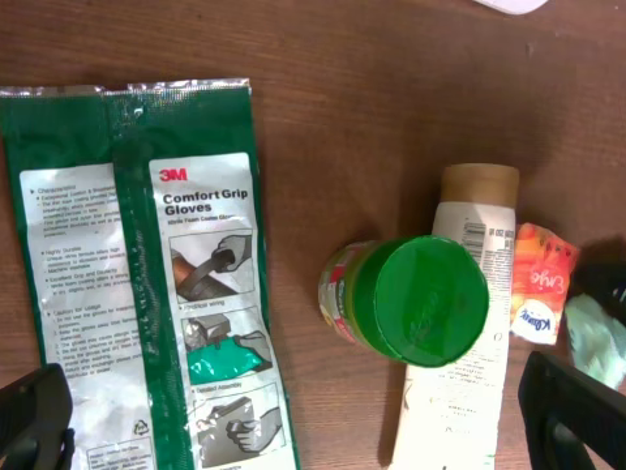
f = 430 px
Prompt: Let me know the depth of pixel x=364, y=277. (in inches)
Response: The depth is 8.5 inches.

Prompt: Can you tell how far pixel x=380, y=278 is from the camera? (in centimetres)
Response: 20.6 centimetres.

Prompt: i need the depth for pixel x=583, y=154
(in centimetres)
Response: About 36.7 centimetres from the camera.

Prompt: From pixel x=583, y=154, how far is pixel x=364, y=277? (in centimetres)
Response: I'd say 26.6 centimetres.

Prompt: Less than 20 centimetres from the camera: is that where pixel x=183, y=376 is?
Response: No.

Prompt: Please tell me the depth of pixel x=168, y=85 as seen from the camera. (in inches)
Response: About 9.9 inches.

